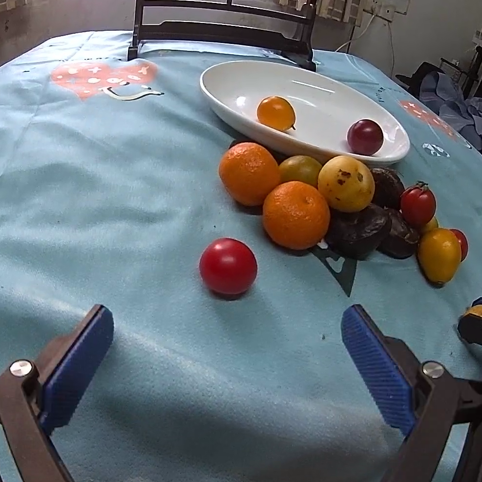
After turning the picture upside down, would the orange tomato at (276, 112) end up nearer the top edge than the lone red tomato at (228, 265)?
no
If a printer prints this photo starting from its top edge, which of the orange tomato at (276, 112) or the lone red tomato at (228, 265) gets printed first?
the orange tomato
